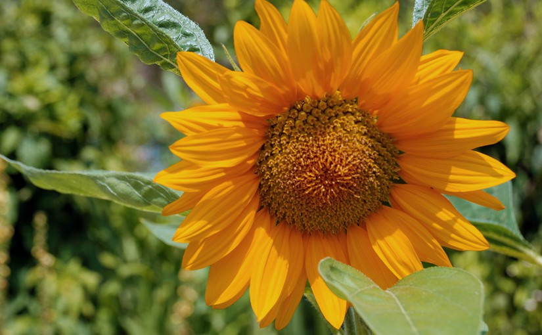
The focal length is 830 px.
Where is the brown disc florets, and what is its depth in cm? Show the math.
Position in the image: (324, 165)
Endpoints: (261, 199), (383, 133)
Apparent size = √((383 − 261)² + (199 − 133)²) = 139 px
True size ≈ 6.2 cm
Distance from the camera = focal length × true size ÷ apparent size = 830 × 6.2 ÷ 139 = 37.0 cm
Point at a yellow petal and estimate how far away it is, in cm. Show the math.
Position in the image: (456, 171)
Endpoints: (401, 168), (515, 175)
Apparent size = √((515 − 401)² + (175 − 168)²) = 114 px
True size ≈ 4.7 cm
Distance from the camera = focal length × true size ÷ apparent size = 830 × 4.7 ÷ 114 = 34.2 cm
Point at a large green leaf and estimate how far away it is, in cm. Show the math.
Position in the image: (498, 224)
Endpoints: (453, 196), (541, 265)
Apparent size = √((541 − 453)² + (265 − 196)²) = 112 px
True size ≈ 5.3 cm
Distance from the camera = focal length × true size ÷ apparent size = 830 × 5.3 ÷ 112 = 39.3 cm
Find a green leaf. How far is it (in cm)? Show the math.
Position in the image: (165, 232)
Endpoints: (141, 219), (187, 243)
Apparent size = √((187 − 141)² + (243 − 219)²) = 52 px
True size ≈ 2.8 cm
Distance from the camera = focal length × true size ÷ apparent size = 830 × 2.8 ÷ 52 = 44.7 cm
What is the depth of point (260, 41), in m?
0.329
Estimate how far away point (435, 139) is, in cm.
34.2
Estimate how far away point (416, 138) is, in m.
0.352
